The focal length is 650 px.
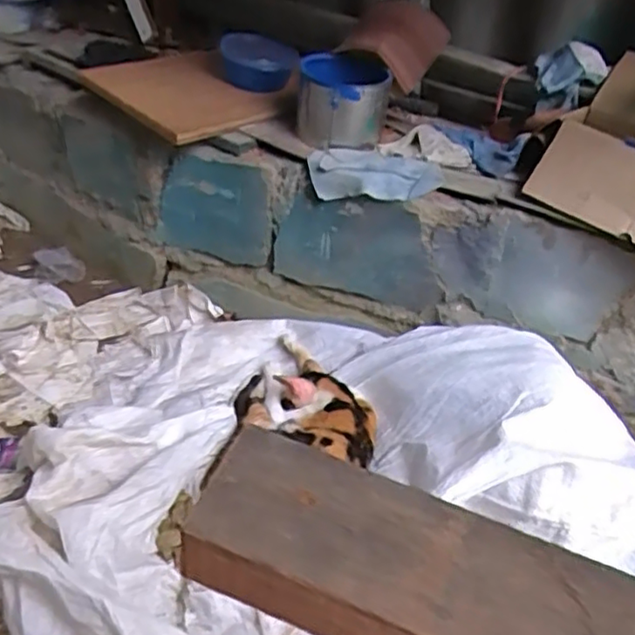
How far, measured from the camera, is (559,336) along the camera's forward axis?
1.04 meters

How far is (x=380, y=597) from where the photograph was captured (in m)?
0.22

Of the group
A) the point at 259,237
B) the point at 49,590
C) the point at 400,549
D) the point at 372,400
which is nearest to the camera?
the point at 400,549

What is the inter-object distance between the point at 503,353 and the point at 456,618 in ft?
2.54

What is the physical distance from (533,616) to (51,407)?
99.2cm

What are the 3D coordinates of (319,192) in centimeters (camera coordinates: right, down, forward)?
(0.4, -20.4, 105.7)

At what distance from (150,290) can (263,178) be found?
37.7 cm

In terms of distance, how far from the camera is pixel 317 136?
43.53 inches

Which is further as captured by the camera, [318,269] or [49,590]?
[318,269]

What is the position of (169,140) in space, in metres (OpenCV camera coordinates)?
(-0.255, -0.305, 1.120)

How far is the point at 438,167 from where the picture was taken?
1.06 m

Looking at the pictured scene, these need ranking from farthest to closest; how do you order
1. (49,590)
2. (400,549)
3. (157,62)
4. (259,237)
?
(157,62)
(259,237)
(49,590)
(400,549)

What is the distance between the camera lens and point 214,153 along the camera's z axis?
43.64 inches

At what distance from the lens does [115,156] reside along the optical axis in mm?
1240

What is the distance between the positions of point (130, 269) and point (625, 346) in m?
0.92

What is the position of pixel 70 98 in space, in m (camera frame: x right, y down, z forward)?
(-0.473, -0.419, 1.241)

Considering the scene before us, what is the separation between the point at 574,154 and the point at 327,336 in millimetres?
498

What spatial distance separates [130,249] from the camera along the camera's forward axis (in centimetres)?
128.6

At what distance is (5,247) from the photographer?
142.2 cm

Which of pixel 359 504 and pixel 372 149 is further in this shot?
pixel 372 149

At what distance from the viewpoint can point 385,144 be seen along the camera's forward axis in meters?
1.12

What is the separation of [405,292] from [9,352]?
69.9 centimetres

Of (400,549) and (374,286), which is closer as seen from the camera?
(400,549)
